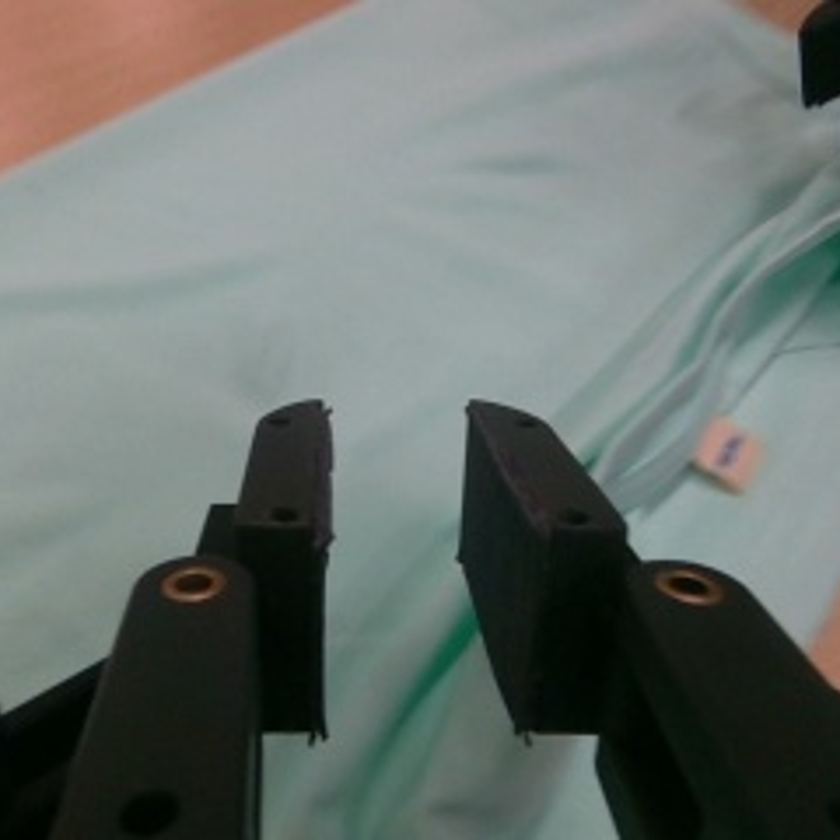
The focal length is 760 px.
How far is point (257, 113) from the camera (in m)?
0.218
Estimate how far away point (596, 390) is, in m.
0.172
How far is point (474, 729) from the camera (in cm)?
11.1
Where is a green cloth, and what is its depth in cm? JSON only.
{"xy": [120, 316], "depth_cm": 17.2}
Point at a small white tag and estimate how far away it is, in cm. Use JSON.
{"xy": [726, 460], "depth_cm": 16.4}
